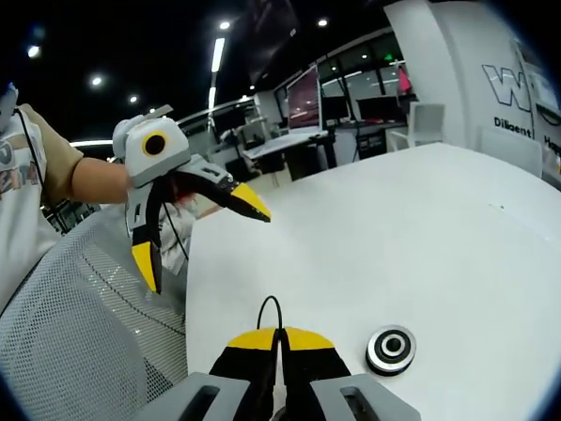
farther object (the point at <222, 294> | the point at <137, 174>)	The point at <222, 294>.
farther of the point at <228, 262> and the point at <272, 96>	The point at <272, 96>.
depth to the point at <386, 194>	37.3 centimetres.
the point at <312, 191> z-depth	48.0 centimetres.
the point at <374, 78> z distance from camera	274.5 centimetres.
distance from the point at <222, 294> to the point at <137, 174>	18.3 centimetres.
